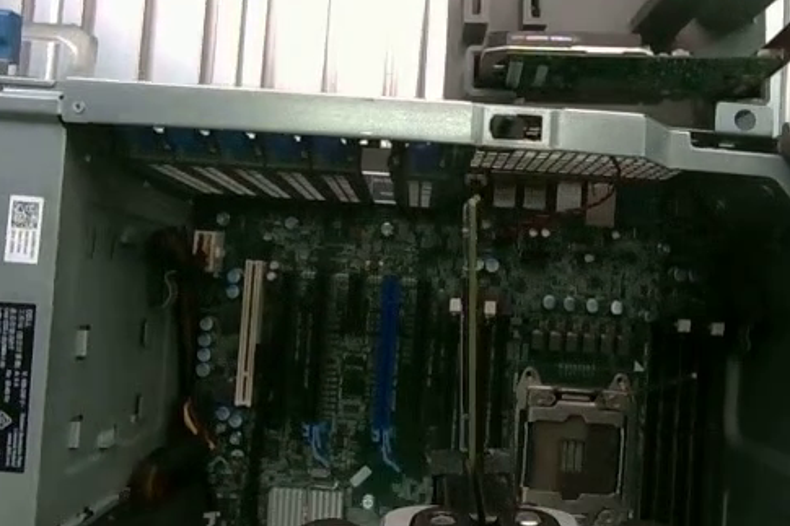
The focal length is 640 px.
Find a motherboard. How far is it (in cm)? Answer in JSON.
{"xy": [372, 337], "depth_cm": 38.9}
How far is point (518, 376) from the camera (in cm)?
38.9
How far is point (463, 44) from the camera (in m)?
0.409
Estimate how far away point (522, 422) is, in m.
0.387
